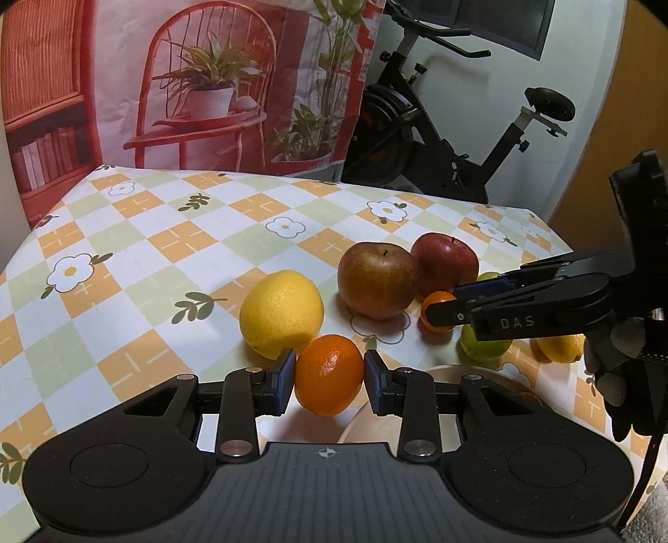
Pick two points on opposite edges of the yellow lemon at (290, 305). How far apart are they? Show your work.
Physical size ≈ 6.0 cm
Edges: (249, 347), (313, 283)
Size in pixels = √((313 - 249)² + (347 - 283)²) = 91 px
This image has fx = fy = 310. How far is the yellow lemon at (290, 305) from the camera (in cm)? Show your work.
Distance = focal length × physical size / size in pixels = 310 × 6.0 / 91 = 20.4 cm
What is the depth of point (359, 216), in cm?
39.6
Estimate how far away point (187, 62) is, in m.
0.56
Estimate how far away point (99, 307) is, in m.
0.21
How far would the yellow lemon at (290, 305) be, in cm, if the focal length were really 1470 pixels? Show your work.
Distance = focal length × physical size / size in pixels = 1470 × 6.0 / 91 = 96.9 cm
